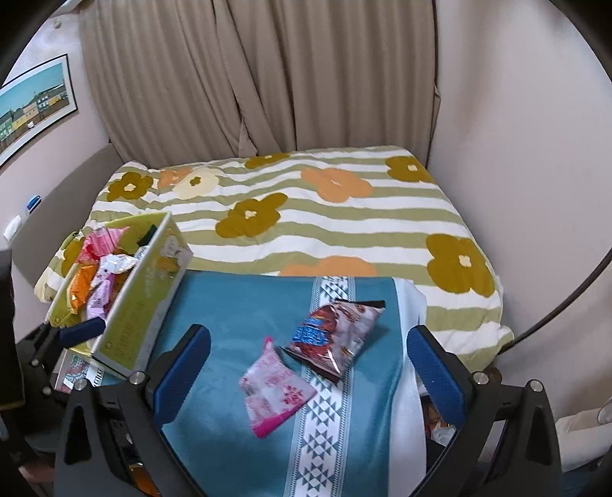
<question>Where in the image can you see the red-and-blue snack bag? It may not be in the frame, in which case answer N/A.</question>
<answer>(333, 337)</answer>
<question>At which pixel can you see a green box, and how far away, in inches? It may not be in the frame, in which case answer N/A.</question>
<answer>(138, 306), 11.7 inches</answer>
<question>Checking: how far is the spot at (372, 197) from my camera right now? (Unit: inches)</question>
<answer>33.4</answer>
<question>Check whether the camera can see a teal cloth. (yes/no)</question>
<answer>yes</answer>
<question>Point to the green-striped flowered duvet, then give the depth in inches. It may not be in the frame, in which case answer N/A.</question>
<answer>(306, 214), 30.1 inches</answer>
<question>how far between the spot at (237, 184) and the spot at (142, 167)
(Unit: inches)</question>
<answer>31.1</answer>
